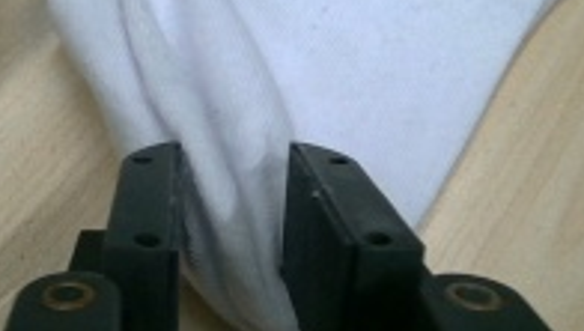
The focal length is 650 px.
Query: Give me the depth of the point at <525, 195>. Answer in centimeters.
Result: The camera is 14.7 cm from the point at <525, 195>.
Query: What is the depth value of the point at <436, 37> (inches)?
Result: Estimated at 5.5 in.
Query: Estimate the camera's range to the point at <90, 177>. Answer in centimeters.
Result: The point at <90, 177> sits about 11.8 cm away.
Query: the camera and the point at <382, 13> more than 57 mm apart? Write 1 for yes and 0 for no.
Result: 1
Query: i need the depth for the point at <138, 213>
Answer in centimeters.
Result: Its depth is about 7.6 cm.
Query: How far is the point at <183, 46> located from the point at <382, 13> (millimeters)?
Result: ~48 mm
